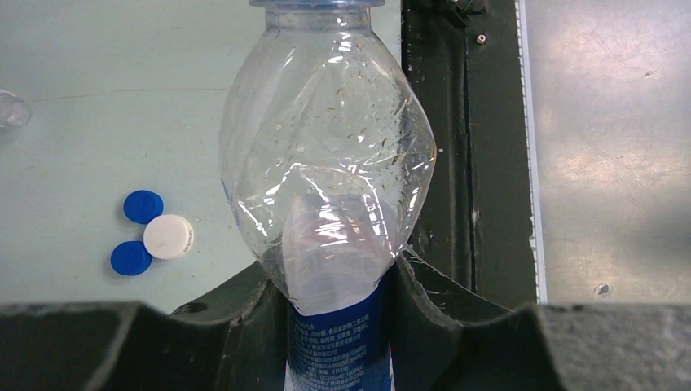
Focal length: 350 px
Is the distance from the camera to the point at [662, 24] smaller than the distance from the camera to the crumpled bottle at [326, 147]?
No
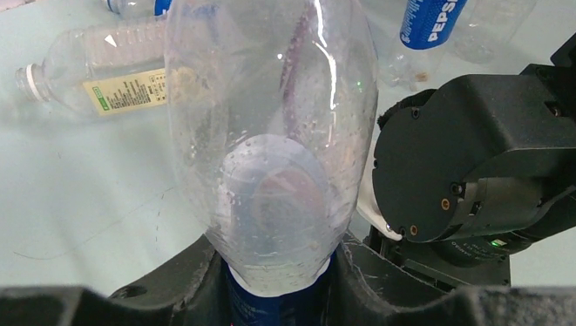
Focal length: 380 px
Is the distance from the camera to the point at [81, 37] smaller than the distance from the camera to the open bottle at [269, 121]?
No
